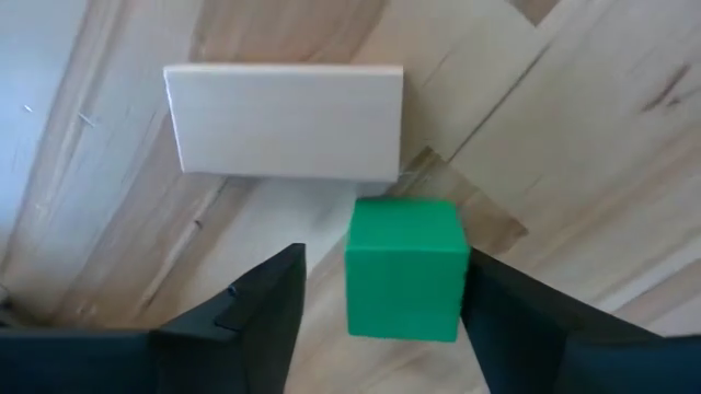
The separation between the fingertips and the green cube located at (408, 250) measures 25 mm.
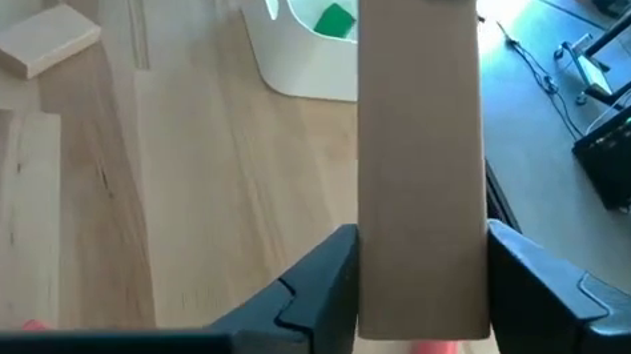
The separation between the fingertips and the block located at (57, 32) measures 318 mm.
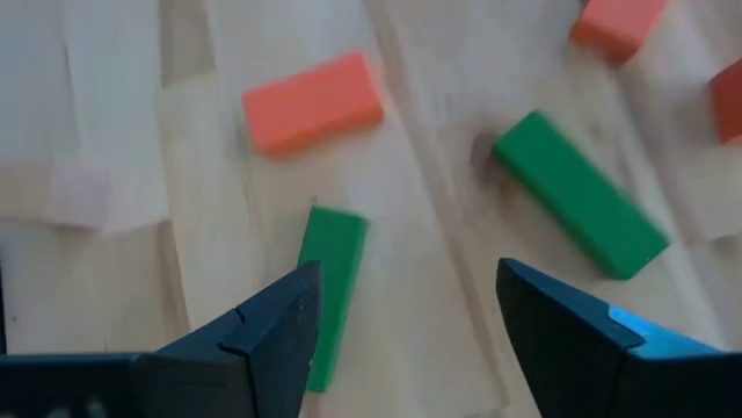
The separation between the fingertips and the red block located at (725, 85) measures 166 mm.
